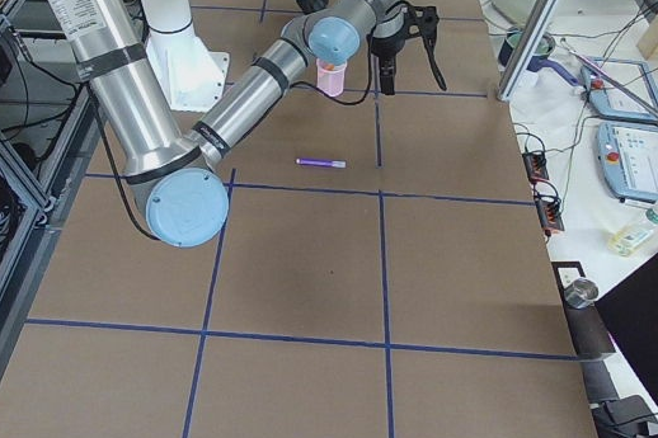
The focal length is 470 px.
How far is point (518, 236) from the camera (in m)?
1.163
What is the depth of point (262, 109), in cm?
85.3
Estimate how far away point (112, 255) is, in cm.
113.1
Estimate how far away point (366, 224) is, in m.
1.185
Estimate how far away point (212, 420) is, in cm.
92.4
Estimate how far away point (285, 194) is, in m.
1.234
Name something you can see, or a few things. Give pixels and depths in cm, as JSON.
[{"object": "small metal cup", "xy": [581, 293], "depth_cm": 108.9}, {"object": "black monitor", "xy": [653, 315], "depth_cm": 85.7}, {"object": "pink mesh pen holder", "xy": [330, 79], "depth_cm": 141.9}, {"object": "dark blue pot with lid", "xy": [540, 60], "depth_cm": 160.6}, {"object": "clear plastic bottle", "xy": [623, 243], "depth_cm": 122.3}]
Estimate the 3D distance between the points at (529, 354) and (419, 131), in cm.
66.2
